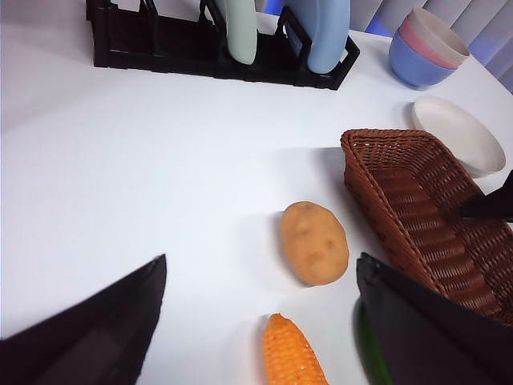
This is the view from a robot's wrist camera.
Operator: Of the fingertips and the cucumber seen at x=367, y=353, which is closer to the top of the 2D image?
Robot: the fingertips
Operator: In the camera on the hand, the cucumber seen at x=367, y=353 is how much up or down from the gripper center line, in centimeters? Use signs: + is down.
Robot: +18.6
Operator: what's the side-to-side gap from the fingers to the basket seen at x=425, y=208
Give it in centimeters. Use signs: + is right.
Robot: +22.5
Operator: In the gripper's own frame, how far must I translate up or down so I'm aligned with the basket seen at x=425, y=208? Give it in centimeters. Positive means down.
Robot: +12.5
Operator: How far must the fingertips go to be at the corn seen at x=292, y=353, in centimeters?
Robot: 17.6
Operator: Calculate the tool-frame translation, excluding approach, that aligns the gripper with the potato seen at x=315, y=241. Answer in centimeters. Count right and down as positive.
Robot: [+5.0, +9.3]
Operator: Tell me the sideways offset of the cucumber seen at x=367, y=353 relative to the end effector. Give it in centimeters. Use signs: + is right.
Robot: +9.7
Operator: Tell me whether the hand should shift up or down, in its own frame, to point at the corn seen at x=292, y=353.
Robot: down
